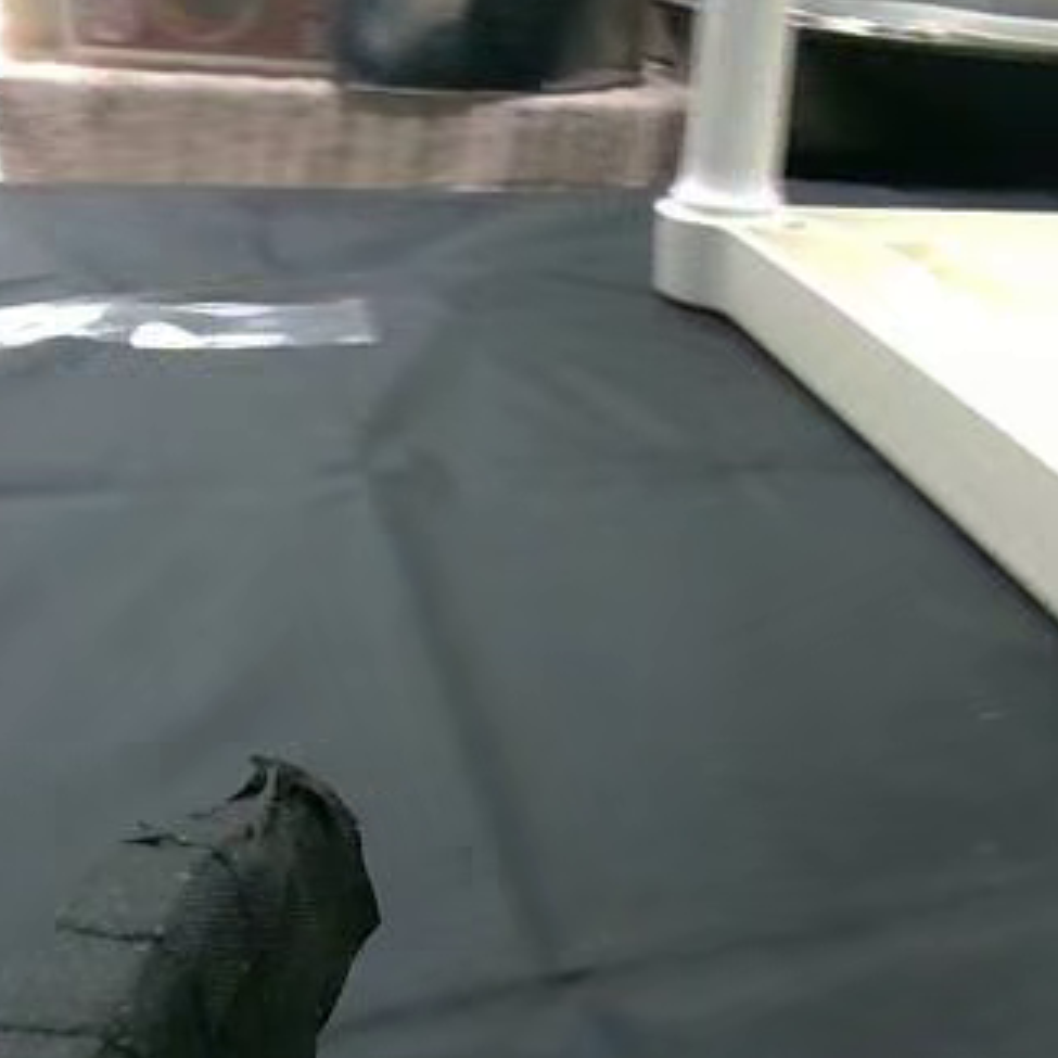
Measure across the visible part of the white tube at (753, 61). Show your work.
True size ≈ 3.7 cm
Edges: (696, 56), (793, 66)
Size in pixels = sqrt((793 - 696)^2 + (66 - 56)^2) = 98 px
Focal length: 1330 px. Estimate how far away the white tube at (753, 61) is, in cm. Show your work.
Depth = focal length * true size / size in pixels = 1330 * 3.7 / 98 = 50.2 cm
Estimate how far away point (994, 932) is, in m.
0.223
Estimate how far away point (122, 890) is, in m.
0.077
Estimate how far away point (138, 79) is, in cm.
89.2
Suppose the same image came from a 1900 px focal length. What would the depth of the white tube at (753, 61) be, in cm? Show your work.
Depth = focal length * true size / size in pixels = 1900 * 3.7 / 98 = 71.7 cm
